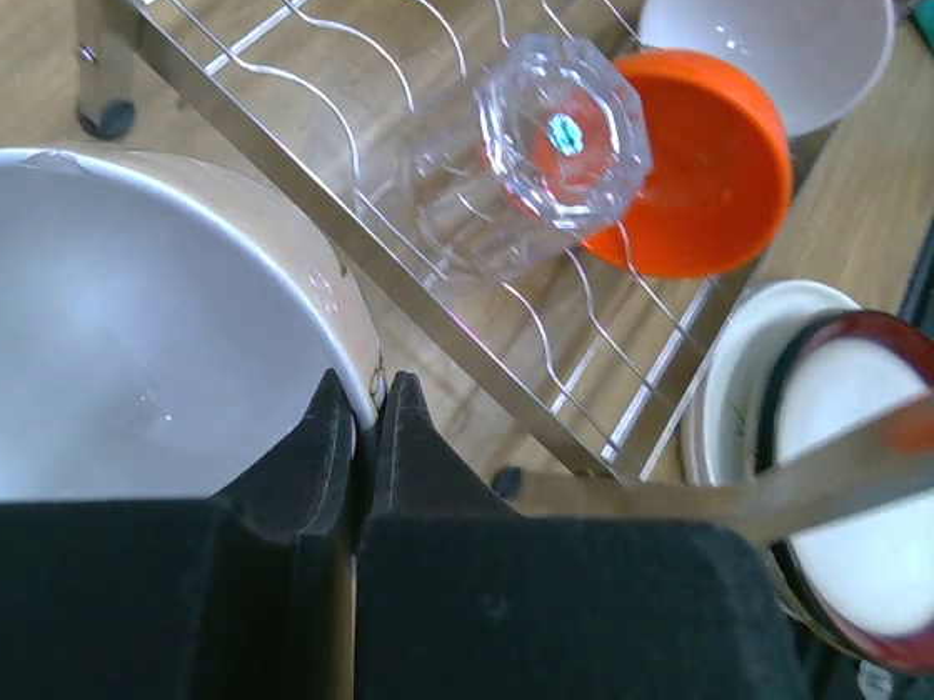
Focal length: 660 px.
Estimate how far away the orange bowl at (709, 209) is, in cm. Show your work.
Actual size ≈ 10.0 cm
Edge pixels: (701, 53), (710, 273)
Size in pixels = √((710 - 701)² + (273 - 53)²) = 220 px
Distance = focal length · actual size / size in pixels = 660 · 10.0 / 220 = 30.0 cm
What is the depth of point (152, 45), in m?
0.239
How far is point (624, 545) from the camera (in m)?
0.032
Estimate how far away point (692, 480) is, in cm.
37.1
